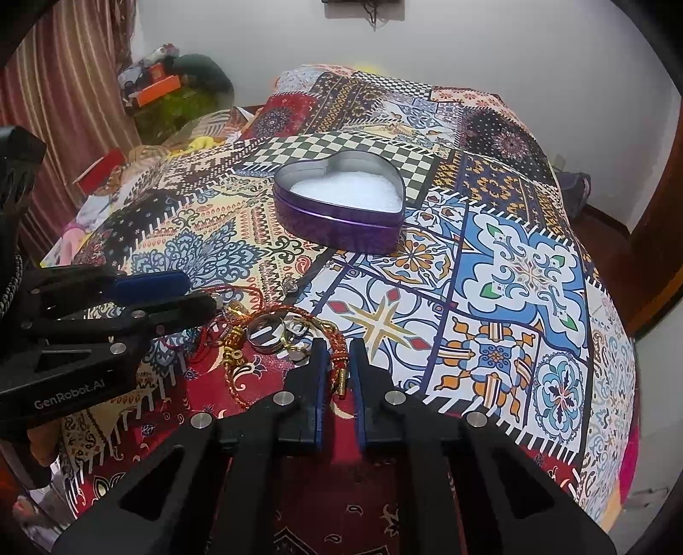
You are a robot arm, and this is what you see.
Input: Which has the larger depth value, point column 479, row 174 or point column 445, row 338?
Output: point column 479, row 174
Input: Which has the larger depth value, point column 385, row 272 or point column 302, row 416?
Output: point column 385, row 272
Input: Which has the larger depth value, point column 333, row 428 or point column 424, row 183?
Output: point column 424, row 183
